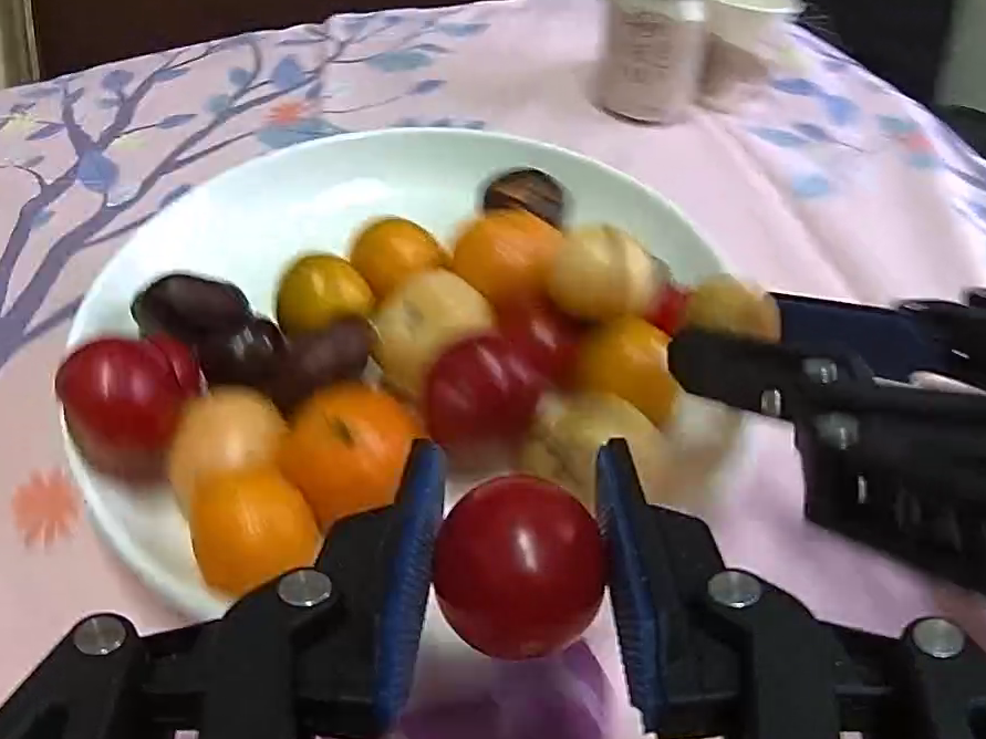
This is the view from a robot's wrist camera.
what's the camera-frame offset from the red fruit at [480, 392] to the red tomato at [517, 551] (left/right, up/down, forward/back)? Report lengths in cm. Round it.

right by 1, down by 1 and back by 9

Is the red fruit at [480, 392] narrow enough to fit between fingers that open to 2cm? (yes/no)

No.

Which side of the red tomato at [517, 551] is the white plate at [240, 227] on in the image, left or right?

left

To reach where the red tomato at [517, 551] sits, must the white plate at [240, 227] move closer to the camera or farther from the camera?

closer

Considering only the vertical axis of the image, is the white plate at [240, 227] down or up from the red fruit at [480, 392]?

up

